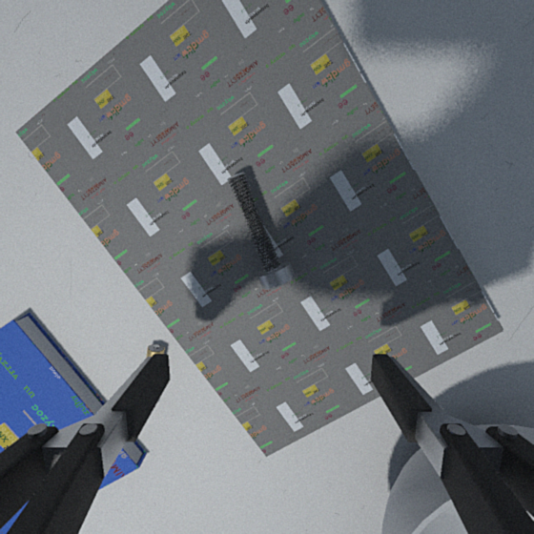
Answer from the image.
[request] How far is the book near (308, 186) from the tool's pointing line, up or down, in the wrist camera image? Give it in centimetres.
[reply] up by 8.3
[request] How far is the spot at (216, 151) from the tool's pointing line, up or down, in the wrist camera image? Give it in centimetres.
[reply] up by 10.2
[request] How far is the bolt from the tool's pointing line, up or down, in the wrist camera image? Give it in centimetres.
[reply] up by 5.0
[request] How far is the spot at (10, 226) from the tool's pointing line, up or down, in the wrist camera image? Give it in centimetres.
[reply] up by 6.1
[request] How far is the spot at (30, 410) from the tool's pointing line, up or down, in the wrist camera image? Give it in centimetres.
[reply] down by 5.9
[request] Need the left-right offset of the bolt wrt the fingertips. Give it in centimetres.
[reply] left by 0.2
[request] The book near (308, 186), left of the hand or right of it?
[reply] right
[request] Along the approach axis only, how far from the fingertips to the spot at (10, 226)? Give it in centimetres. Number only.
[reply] 6.0
